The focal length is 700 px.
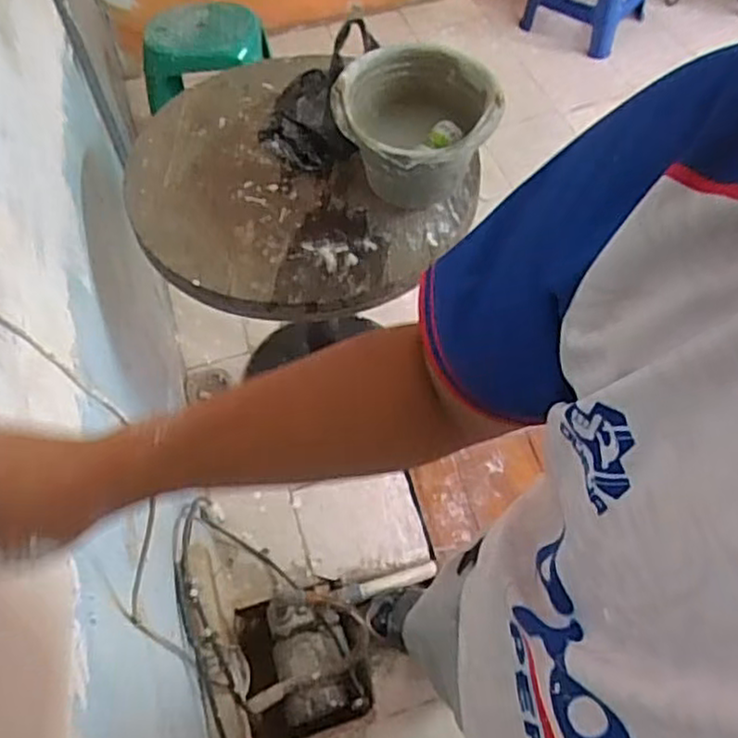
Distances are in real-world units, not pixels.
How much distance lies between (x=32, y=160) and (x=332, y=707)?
3.716 feet

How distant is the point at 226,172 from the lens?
1.154 m

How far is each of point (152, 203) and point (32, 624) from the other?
2.318 feet

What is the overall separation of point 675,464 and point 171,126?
46.69 inches

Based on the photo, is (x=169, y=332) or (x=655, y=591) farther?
(x=169, y=332)

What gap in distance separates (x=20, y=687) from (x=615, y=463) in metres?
0.516

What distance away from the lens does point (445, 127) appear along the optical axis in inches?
41.73

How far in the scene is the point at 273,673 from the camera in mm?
1450

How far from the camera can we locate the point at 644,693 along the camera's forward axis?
27.4 cm

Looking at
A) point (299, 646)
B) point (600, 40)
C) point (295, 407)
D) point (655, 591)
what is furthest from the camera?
point (600, 40)

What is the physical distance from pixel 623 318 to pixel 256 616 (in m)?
1.552

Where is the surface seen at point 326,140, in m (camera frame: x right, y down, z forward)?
(-0.072, -0.395, 1.177)

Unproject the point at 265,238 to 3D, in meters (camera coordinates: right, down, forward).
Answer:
(-0.159, -0.204, 1.071)

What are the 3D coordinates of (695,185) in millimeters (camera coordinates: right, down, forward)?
(105, -59, 221)

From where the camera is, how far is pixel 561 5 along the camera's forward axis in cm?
253.3

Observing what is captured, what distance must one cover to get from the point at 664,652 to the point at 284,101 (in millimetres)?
1104

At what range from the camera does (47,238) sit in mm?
916

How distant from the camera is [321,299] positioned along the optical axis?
1.028 meters

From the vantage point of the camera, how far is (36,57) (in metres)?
1.197

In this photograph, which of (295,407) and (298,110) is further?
(298,110)

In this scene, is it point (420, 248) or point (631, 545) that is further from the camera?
point (420, 248)

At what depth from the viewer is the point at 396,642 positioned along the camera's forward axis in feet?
4.838

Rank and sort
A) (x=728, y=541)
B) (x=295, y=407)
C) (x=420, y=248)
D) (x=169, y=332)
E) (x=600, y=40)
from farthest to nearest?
(x=600, y=40) → (x=169, y=332) → (x=420, y=248) → (x=295, y=407) → (x=728, y=541)
